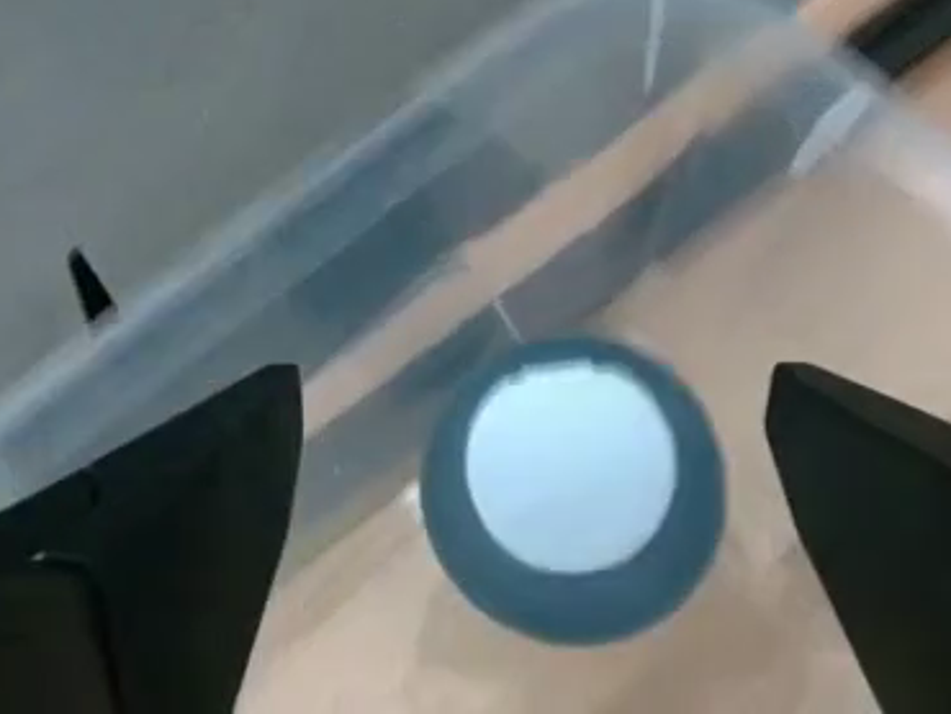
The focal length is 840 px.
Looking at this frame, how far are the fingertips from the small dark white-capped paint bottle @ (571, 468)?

0.9 cm

